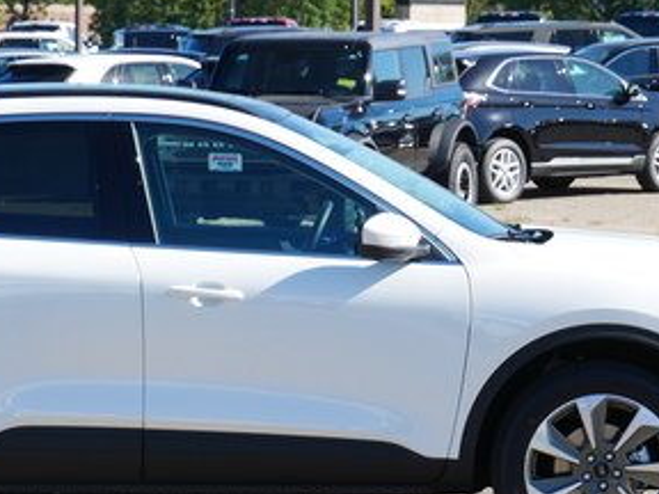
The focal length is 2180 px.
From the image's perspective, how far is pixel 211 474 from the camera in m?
7.07

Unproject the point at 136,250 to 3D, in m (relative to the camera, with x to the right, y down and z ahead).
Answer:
(-0.63, 0.01, 7.08)

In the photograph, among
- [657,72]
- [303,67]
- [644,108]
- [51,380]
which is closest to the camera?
[51,380]

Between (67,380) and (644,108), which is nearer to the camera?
(67,380)

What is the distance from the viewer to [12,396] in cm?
703

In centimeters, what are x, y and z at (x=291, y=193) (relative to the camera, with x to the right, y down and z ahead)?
(-12, -18, 716)

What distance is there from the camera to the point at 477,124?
23869 mm

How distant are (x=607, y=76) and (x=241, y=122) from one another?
18.6 metres

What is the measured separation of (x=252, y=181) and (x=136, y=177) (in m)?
0.39

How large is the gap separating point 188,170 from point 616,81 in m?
18.5

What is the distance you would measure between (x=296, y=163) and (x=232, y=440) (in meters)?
0.94

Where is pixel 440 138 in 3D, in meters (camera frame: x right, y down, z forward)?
(1.09, -1.07, 21.70)

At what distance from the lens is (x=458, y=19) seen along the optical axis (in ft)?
183

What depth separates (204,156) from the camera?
23.9 feet

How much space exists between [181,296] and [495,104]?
684 inches

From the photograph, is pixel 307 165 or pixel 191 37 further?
pixel 191 37

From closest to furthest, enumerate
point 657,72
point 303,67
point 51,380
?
point 51,380
point 303,67
point 657,72

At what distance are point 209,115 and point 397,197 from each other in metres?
0.68

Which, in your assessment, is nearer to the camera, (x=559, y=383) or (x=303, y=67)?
(x=559, y=383)

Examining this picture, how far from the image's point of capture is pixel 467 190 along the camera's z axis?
23.1m

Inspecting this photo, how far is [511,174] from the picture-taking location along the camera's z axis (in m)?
24.1

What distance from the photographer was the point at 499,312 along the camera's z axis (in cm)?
707

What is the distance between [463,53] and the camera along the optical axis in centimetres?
2523
